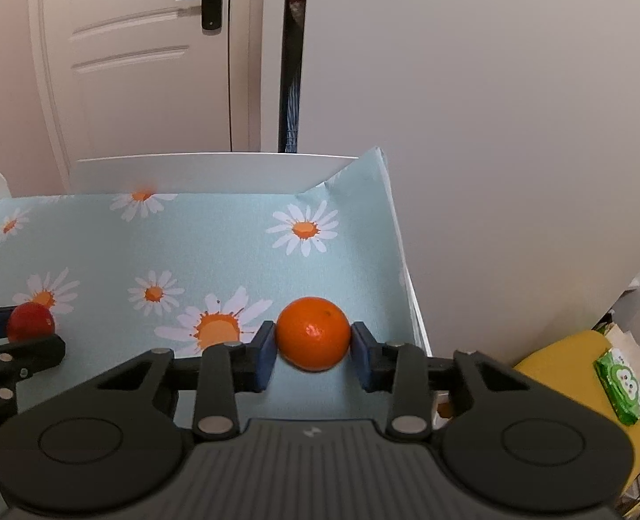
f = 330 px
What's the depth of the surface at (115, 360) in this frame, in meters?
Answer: 0.148 meters.
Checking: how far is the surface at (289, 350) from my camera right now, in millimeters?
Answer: Maybe 144 millimeters.
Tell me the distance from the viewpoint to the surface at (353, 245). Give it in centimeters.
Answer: Estimated at 21.0 centimeters.
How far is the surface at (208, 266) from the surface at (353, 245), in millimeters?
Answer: roughly 94 millimeters
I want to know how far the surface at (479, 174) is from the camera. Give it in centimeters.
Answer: It's 34.7 centimeters away.
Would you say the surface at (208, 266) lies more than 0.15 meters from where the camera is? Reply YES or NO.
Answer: YES.
